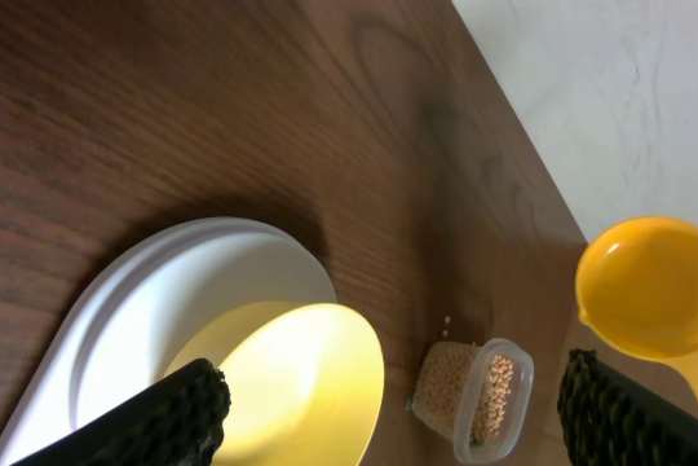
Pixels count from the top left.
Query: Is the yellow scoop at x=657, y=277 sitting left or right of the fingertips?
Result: right
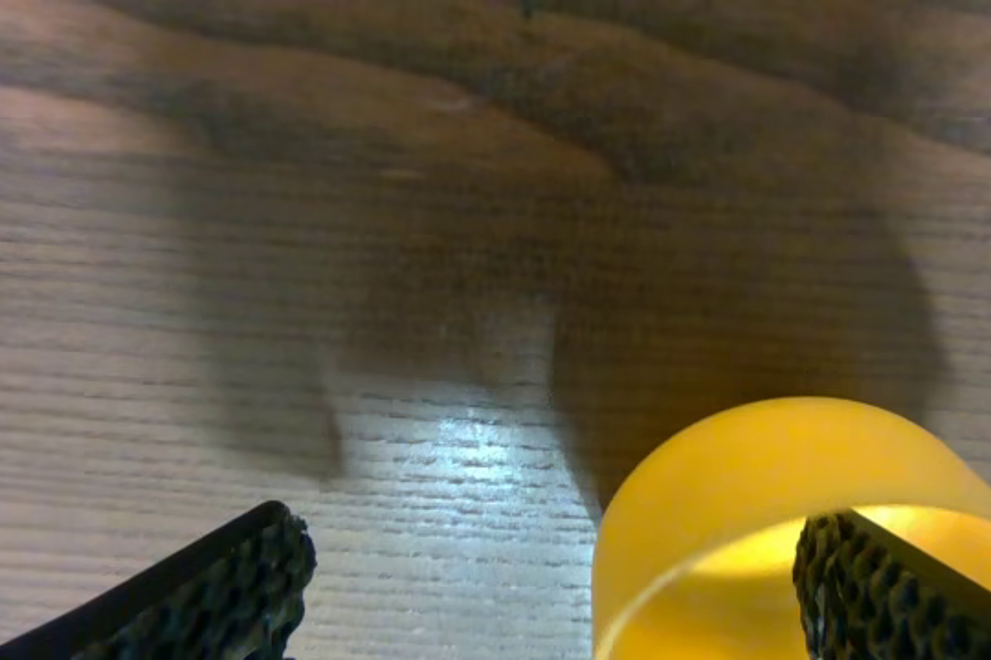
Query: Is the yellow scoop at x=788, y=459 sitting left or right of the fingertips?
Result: right
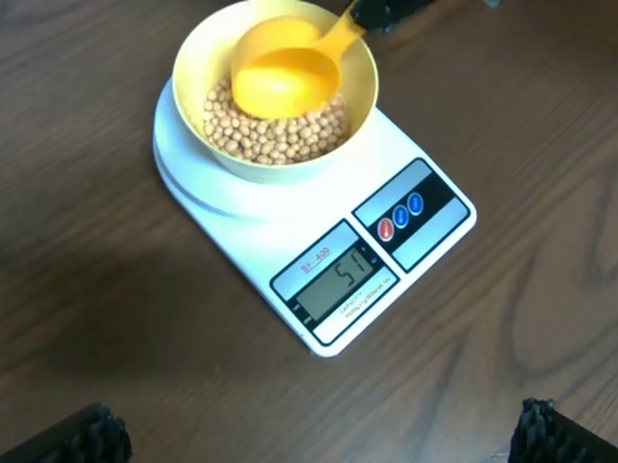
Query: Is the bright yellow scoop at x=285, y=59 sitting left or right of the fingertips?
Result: left
